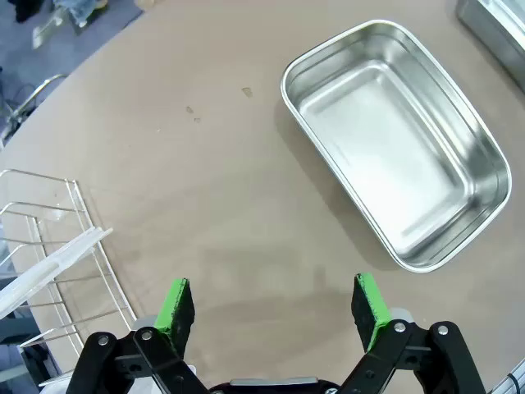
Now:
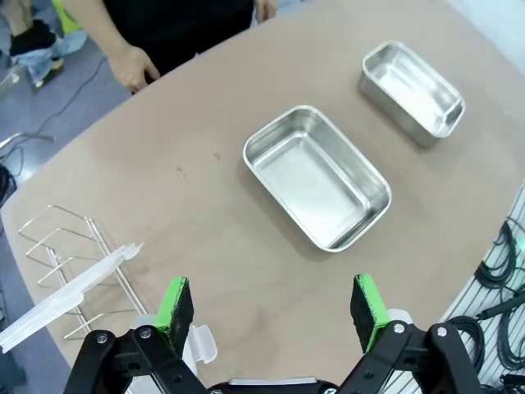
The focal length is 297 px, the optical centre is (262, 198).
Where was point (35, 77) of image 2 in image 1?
[78, 18]
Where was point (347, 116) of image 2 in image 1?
[444, 48]
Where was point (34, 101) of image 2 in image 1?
[78, 41]
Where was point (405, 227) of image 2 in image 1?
[513, 229]
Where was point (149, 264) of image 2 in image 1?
[140, 248]
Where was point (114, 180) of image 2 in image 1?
[105, 128]
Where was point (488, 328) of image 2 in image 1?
out of view
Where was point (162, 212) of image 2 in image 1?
[161, 173]
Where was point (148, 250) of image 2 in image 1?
[139, 228]
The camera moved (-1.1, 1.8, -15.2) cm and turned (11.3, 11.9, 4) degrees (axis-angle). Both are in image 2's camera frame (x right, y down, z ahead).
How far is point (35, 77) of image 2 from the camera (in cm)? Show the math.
In image 1: (78, 18)
Lens distortion: too large to triangulate
Depth by eye ≈ 142.9 cm
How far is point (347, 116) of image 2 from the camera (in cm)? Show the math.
In image 1: (444, 48)
Lens distortion: too large to triangulate
Depth by eye ≈ 45.6 cm
